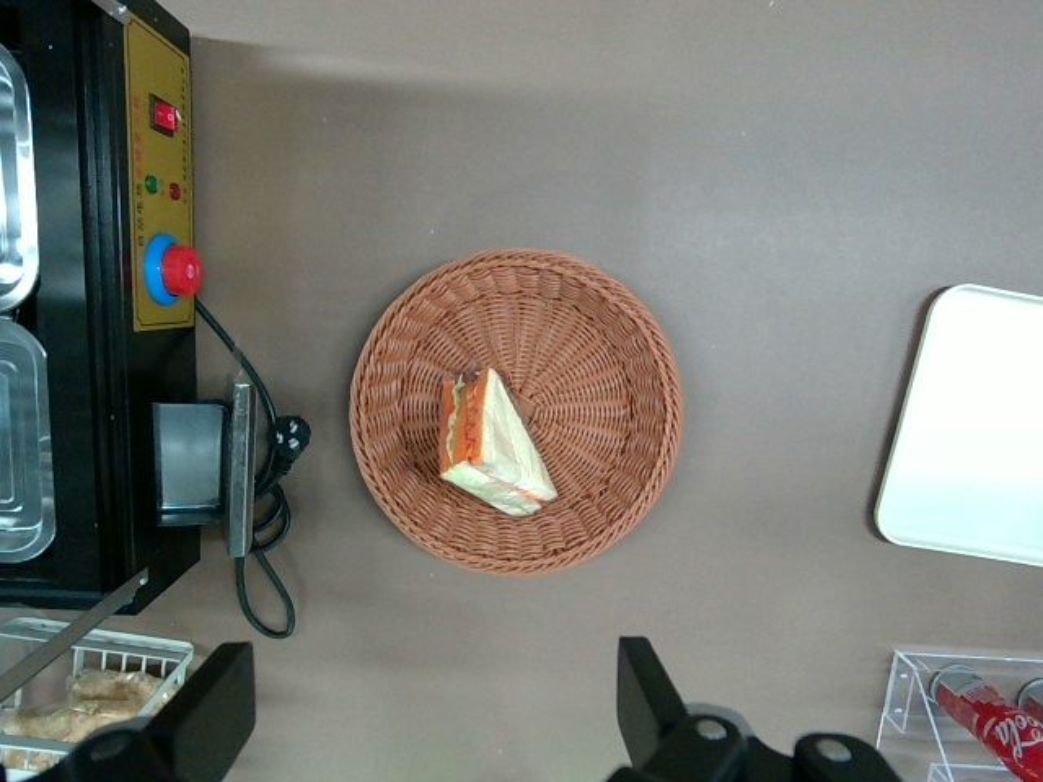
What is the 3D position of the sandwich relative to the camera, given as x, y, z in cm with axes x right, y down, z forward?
(-2.6, 3.7, 49.8)
